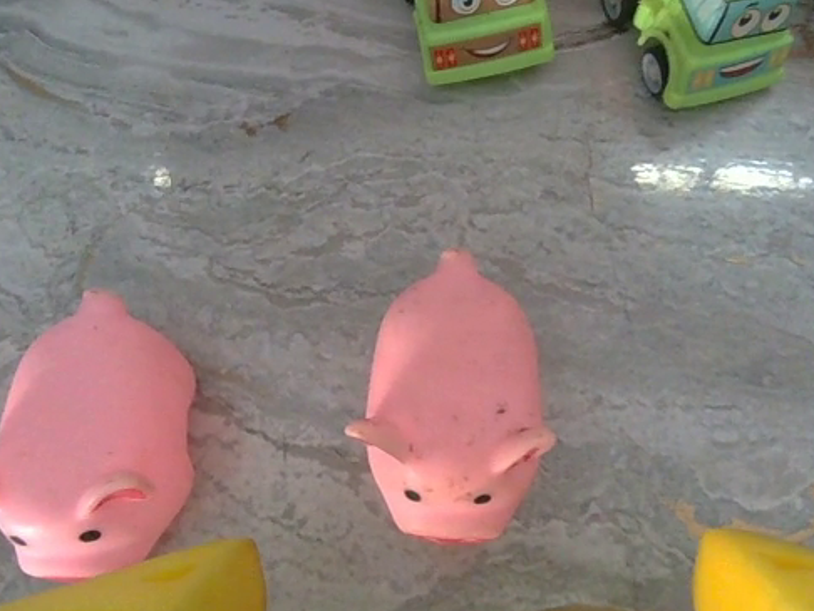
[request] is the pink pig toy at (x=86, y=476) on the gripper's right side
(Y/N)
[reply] N
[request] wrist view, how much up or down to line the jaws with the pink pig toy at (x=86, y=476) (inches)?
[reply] up: 0.2 inches
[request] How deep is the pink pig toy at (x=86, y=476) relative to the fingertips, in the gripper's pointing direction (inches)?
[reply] 0.6 inches
